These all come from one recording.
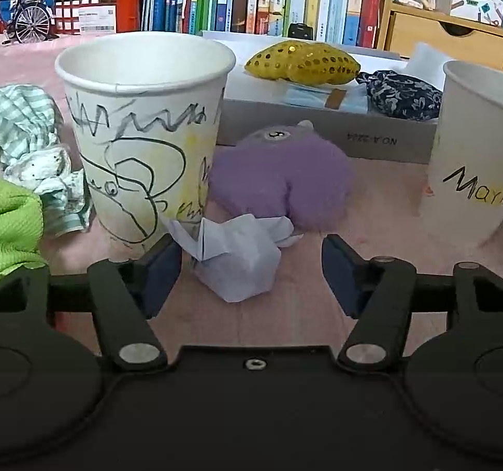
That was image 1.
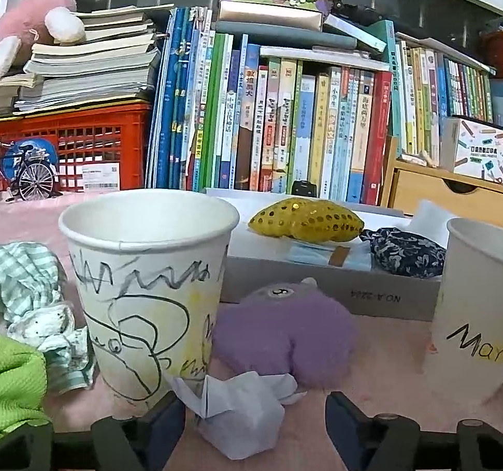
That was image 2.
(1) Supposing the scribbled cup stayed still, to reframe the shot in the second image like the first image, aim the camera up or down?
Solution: Down.
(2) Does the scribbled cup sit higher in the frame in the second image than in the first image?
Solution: No.
